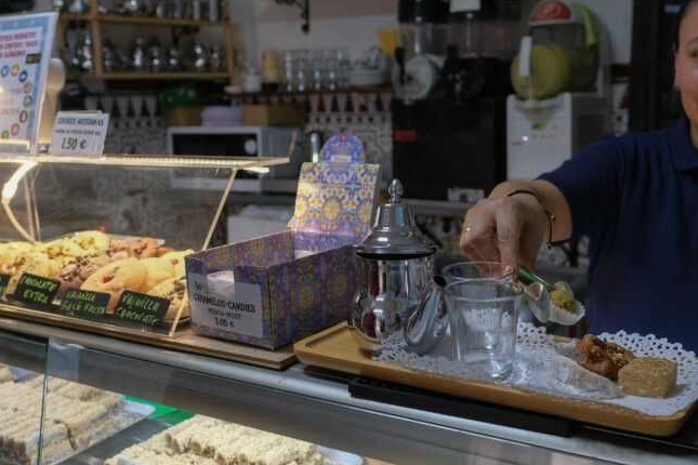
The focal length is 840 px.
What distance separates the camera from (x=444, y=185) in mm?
4402

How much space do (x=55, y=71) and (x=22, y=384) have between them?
764 mm

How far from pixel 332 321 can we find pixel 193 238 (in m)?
0.59

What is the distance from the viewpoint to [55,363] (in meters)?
1.53

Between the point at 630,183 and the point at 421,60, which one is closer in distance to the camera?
the point at 630,183

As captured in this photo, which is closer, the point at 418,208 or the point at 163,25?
the point at 418,208

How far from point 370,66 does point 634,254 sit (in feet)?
11.0

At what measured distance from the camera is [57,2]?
5.25 metres

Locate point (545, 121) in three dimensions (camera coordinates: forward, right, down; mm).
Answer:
(4141, 969, -544)

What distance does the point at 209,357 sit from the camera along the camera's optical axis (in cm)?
136

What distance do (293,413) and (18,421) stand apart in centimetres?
92

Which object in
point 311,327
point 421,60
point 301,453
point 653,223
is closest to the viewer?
point 311,327

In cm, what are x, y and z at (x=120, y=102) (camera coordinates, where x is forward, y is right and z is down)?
(605, -161, -92)

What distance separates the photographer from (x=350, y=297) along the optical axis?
1464 millimetres

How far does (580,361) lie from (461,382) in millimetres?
164

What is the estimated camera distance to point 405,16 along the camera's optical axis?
185 inches

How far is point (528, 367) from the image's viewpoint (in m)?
1.14

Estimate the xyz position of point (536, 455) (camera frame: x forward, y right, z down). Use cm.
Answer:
(101, 23, 27)

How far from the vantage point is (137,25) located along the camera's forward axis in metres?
5.82

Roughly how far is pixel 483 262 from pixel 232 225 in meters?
4.02

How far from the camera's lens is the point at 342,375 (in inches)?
47.8

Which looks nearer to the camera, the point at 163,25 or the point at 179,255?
the point at 179,255

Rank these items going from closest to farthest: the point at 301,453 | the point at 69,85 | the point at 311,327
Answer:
the point at 311,327, the point at 301,453, the point at 69,85
